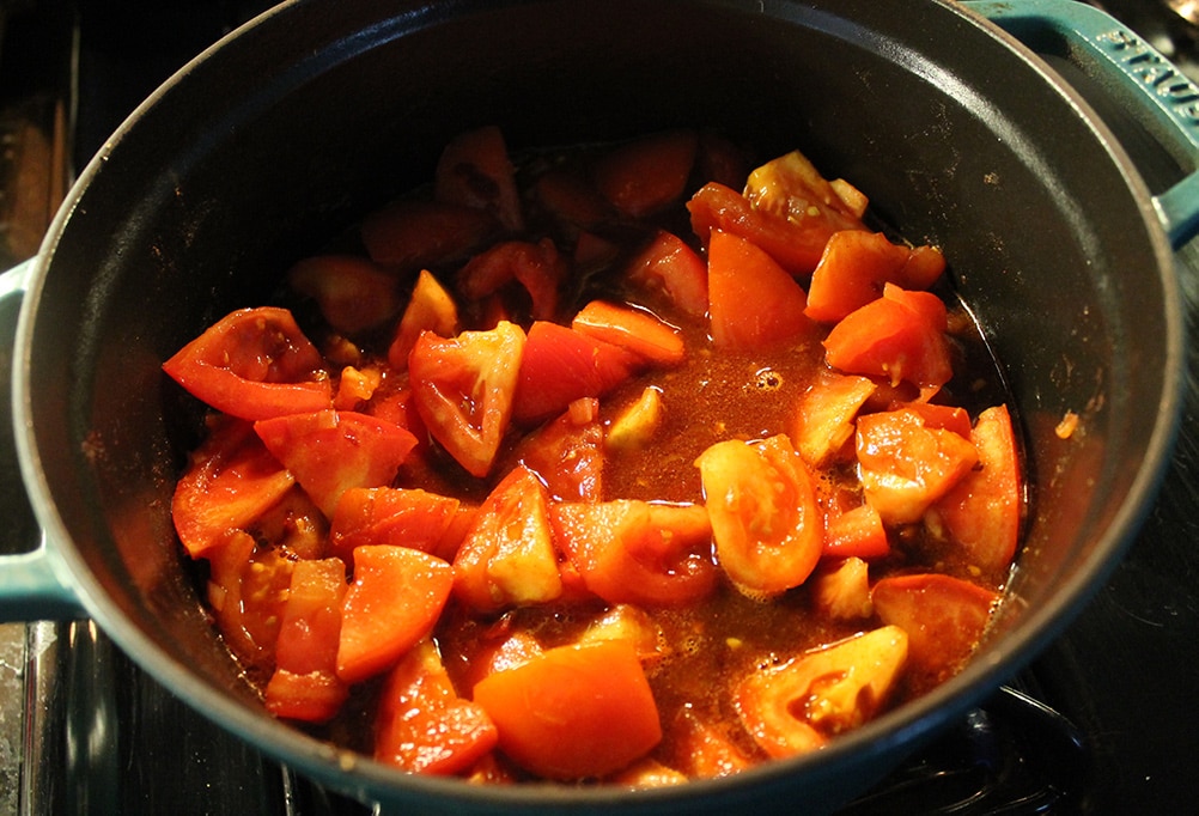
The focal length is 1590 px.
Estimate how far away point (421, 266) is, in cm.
53.0
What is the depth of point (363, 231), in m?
0.535
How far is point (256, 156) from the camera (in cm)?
49.2
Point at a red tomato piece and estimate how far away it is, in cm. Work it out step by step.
Location: (574, 710)
Edge pixels: (488, 712), (656, 710)
Apparent span = sqrt((656 - 488)^2 + (712 - 710)^2) = 168 px
Physical span: about 4.2 cm
Distance from the camera = focal length * physical span / apparent span = 1590 * 4.2 / 168 = 39.8 cm
